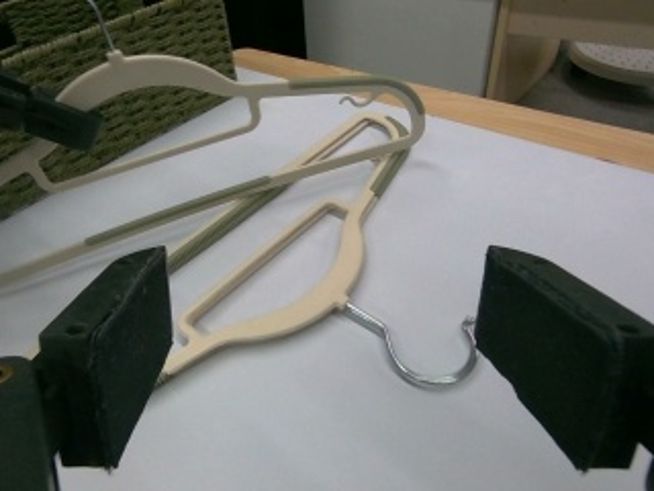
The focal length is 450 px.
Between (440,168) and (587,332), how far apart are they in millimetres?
318

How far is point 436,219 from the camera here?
1.088ft

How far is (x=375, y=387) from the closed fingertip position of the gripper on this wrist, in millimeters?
145

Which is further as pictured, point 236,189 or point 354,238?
point 236,189

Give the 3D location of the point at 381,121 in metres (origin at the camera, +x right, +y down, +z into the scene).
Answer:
(0.051, -0.118, 0.431)

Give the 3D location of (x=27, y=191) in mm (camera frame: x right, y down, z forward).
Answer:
(-273, -50, 380)

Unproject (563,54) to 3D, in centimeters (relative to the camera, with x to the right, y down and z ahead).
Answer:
(97.0, -79.2, 192.5)

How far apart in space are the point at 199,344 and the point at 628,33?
4.565 ft

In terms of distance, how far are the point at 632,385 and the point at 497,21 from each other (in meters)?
1.509

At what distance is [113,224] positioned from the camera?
35.7cm

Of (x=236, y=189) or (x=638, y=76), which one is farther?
(x=638, y=76)

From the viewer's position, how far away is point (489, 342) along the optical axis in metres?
0.101

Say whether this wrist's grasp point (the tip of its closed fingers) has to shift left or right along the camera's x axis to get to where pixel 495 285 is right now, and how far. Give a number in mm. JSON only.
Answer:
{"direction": "right", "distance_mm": 37}

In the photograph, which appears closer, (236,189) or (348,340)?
(348,340)

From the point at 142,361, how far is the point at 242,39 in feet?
4.681

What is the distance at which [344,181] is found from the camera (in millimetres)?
376

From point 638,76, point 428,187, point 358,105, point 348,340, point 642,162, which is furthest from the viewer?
point 638,76

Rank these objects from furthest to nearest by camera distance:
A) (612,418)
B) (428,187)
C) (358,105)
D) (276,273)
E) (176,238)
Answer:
(358,105), (428,187), (176,238), (276,273), (612,418)

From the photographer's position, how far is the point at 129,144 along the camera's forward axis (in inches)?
17.45

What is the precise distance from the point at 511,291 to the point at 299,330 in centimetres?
18.8

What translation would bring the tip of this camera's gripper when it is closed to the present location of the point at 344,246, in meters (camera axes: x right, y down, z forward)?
(0.013, -0.006, 0.198)

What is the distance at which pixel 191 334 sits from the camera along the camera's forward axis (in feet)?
0.869

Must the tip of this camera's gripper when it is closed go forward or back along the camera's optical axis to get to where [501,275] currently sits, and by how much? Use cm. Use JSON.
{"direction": "back", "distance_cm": 1.8}

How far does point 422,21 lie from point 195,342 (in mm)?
1485

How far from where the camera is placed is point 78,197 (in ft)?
1.283

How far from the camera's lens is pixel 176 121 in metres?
0.475

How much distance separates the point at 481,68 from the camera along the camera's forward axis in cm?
144.0
